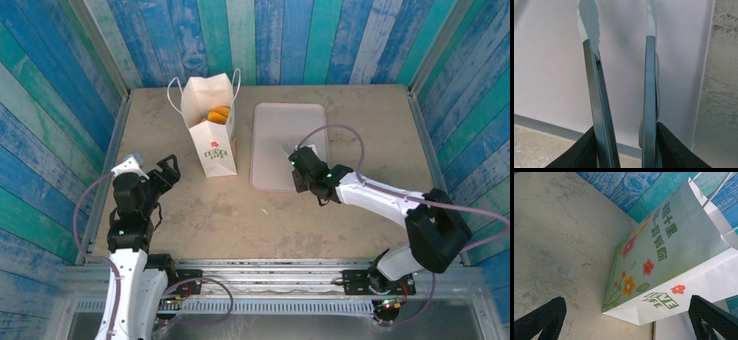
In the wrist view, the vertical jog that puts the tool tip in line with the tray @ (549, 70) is 0.006 metres up.
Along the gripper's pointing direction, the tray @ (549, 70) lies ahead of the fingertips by 0.094 metres.
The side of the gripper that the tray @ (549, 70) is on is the left.
